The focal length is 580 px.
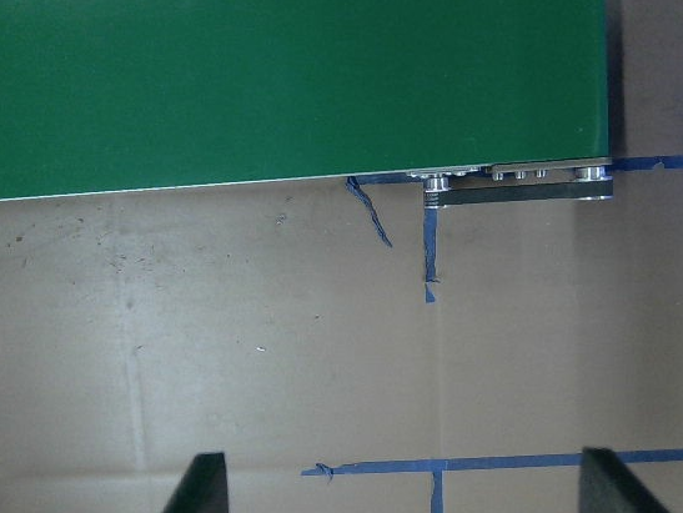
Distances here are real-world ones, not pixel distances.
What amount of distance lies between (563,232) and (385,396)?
19.4 cm

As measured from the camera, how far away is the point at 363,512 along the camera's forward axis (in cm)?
48.9

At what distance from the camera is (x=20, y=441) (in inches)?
19.47

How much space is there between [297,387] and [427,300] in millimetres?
128

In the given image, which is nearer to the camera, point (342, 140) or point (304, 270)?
point (342, 140)

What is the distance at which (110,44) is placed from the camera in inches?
15.04

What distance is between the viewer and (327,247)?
1.519 feet

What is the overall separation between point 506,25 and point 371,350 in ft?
0.852

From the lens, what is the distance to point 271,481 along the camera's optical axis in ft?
1.605

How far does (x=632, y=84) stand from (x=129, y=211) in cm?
40.3

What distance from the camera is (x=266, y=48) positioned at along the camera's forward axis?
1.240 feet

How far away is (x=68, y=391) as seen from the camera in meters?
0.487

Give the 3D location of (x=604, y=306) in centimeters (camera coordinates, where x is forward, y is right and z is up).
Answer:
(45.8, 21.0, -4.0)

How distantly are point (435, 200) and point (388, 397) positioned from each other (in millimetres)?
171

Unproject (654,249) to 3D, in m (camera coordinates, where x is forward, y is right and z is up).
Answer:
(0.451, 0.247, 0.006)

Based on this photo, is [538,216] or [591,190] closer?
[591,190]

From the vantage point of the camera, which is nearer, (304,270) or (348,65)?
(348,65)

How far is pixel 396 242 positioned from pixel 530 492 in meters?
0.237

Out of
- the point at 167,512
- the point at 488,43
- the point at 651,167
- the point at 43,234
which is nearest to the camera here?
the point at 167,512

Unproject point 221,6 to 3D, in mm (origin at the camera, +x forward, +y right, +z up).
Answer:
(376, -77, 161)

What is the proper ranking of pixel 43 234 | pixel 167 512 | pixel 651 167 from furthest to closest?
pixel 43 234 → pixel 651 167 → pixel 167 512

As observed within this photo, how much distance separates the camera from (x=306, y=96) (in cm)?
38.0

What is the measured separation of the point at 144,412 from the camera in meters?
0.487
